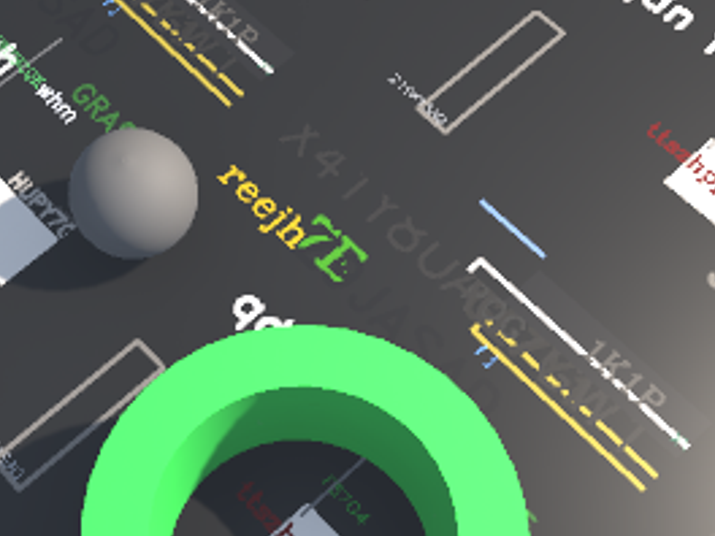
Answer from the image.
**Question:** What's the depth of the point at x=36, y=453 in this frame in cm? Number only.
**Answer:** 31.7

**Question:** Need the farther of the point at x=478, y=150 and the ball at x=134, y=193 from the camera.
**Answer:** point at x=478, y=150

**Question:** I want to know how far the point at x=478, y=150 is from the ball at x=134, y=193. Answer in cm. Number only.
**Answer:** 11.9

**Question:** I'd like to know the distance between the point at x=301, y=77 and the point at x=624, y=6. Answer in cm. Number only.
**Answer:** 11.4

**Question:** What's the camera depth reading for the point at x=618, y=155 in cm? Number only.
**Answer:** 37.5

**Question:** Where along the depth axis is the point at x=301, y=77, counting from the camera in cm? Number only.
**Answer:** 38.1

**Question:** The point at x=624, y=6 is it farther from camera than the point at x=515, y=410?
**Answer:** yep

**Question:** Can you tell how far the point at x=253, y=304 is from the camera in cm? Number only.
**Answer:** 34.3

